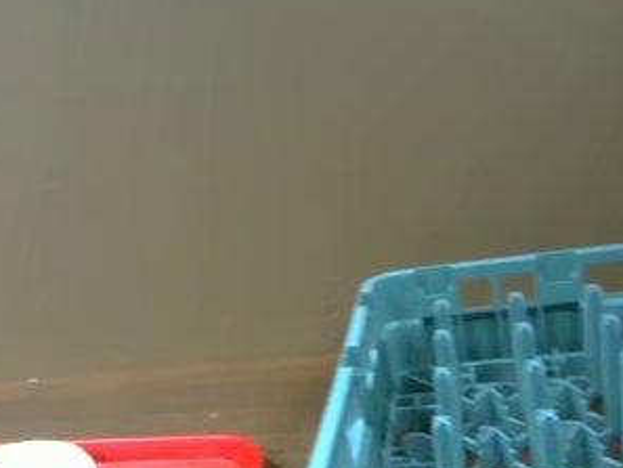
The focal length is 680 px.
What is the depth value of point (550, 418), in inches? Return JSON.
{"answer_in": 14.8}
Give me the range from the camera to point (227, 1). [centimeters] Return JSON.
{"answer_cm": 58.4}
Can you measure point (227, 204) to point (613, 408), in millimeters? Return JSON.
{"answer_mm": 367}
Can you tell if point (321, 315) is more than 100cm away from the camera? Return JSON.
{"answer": false}
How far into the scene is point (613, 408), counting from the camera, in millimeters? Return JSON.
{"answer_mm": 445}
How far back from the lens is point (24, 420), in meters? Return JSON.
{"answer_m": 0.642}
